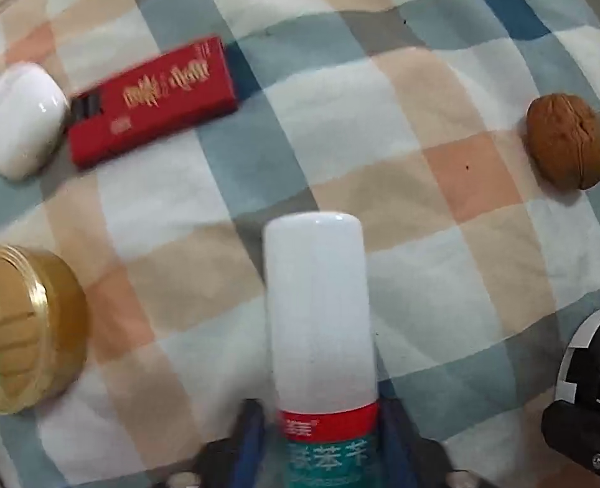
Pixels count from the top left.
Compute the depth of pixel (419, 233) in camera coordinates.
Approx. 0.119 metres

How far back from the lens is pixel (391, 23)?
Approx. 0.131 metres

From the camera, how far is pixel (119, 361)?
Approx. 0.116 metres

the camera and pixel (348, 431) less than 0.2 metres apart? Return a boolean.
True

